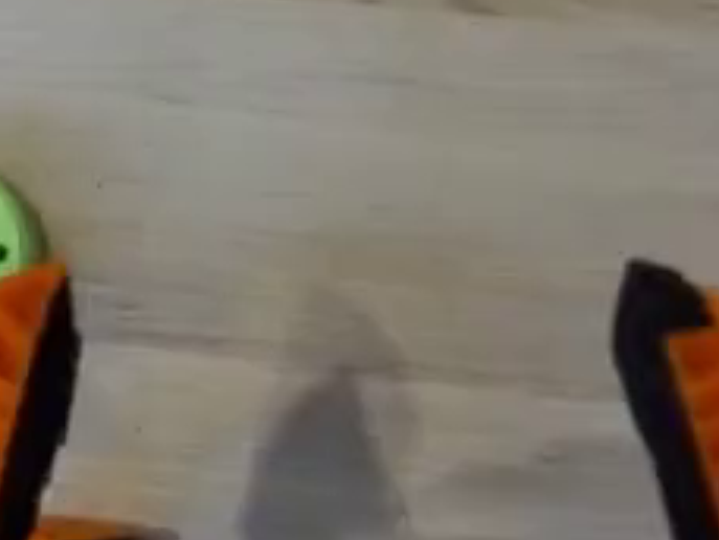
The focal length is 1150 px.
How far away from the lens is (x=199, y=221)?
0.413m

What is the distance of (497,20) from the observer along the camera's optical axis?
0.423m

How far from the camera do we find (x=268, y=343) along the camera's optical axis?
0.404 m

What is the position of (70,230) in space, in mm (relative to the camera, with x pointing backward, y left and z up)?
(-415, 105, 14)

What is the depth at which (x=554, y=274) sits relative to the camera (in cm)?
40.4

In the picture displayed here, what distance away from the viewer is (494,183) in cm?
41.1

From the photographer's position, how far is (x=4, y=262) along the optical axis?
1.294ft

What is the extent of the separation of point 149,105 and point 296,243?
3.03 inches

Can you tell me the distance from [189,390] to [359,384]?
0.195 ft

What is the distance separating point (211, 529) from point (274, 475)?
28mm

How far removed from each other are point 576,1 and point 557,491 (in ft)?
0.582

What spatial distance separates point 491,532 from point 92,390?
14.6 cm

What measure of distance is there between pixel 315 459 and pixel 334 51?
14.9cm

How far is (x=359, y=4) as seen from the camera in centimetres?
42.7

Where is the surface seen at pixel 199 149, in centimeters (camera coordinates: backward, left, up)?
(-41.9, 5.9, 4.4)

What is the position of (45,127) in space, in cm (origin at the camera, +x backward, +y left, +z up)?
(-42.3, 11.7, 5.3)

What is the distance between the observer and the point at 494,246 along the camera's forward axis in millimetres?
407

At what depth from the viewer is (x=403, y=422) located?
39.6 centimetres
